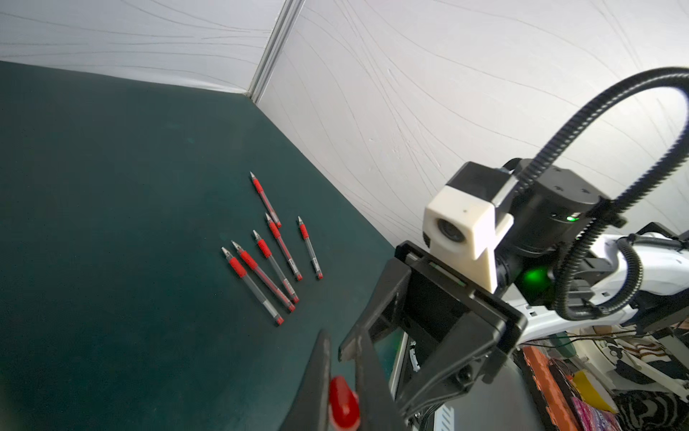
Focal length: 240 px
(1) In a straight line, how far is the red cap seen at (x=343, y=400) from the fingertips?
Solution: The gap is 19 millimetres.
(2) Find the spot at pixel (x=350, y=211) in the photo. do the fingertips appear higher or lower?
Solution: In the photo, the fingertips appear lower than the spot at pixel (x=350, y=211).
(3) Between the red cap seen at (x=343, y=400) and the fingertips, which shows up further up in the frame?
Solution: In the frame, the fingertips appear further up.
